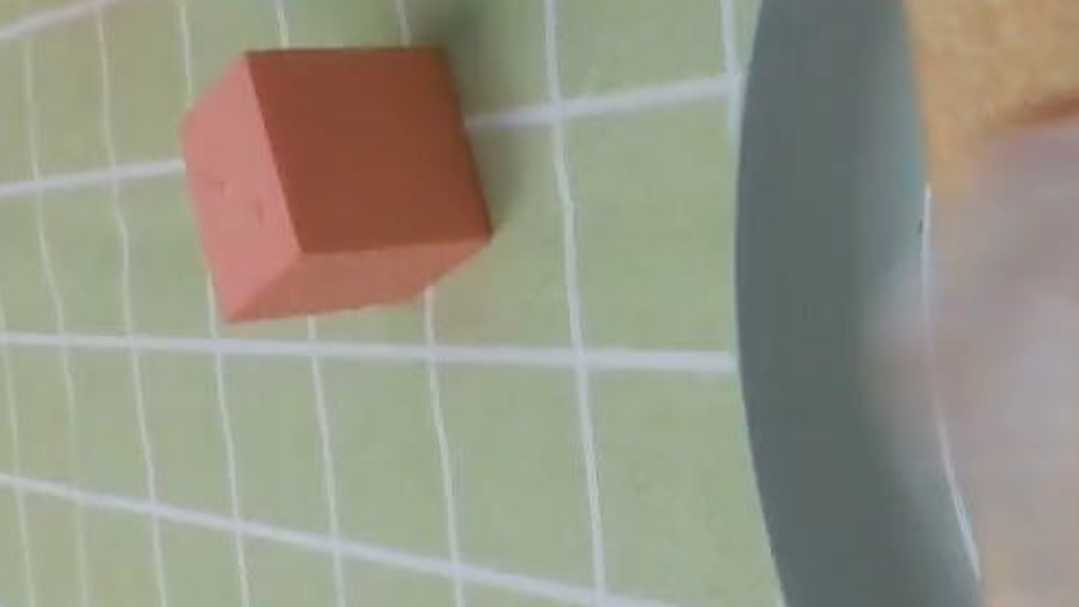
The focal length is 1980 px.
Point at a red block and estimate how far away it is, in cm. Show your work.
Location: (339, 208)
Opposite edges: (196, 207), (468, 145)
Apparent size = sqrt((468 - 196)**2 + (207 - 145)**2) = 279 px
True size ~ 4.7 cm
Depth = focal length * true size / apparent size = 1980 * 4.7 / 279 = 33.4 cm
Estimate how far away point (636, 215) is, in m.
0.299
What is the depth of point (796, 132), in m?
0.242
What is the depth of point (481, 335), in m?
0.340
